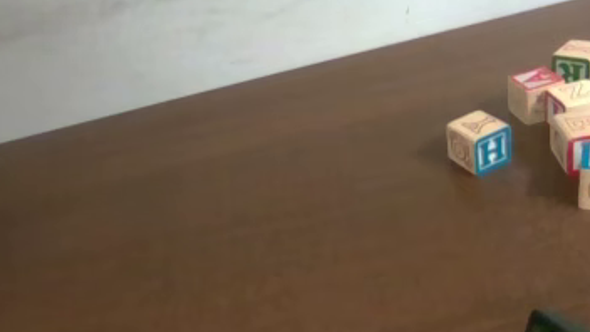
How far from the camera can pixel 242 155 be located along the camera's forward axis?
19.28 inches

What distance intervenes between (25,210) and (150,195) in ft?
0.430

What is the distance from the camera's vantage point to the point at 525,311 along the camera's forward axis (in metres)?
0.292

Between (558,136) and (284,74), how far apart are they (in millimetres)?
319

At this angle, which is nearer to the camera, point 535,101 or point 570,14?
point 535,101

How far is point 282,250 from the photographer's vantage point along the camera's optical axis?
1.218 ft

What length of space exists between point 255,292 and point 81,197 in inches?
9.22

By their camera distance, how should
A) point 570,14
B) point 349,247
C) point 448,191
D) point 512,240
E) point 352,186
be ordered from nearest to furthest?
point 512,240
point 349,247
point 448,191
point 352,186
point 570,14

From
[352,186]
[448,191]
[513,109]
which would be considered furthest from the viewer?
[513,109]

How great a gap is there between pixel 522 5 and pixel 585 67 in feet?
0.655

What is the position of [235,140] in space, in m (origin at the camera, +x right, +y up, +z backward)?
(-0.058, 0.025, -0.516)

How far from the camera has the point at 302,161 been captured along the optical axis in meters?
0.459

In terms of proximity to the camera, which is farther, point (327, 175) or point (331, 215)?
point (327, 175)

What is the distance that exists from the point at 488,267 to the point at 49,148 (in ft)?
1.594

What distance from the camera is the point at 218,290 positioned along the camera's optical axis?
0.352 meters

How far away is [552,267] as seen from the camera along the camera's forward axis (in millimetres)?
312

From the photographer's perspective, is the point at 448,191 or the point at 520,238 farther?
the point at 448,191

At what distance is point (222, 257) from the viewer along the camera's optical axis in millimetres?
380

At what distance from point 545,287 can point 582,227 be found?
0.181ft

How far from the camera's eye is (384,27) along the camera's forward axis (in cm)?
60.6

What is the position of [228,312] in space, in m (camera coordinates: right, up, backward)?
(-0.041, -0.090, -0.334)

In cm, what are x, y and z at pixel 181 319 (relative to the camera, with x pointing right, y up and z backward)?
(-7.1, -9.5, -33.7)

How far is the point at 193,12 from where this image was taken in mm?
579
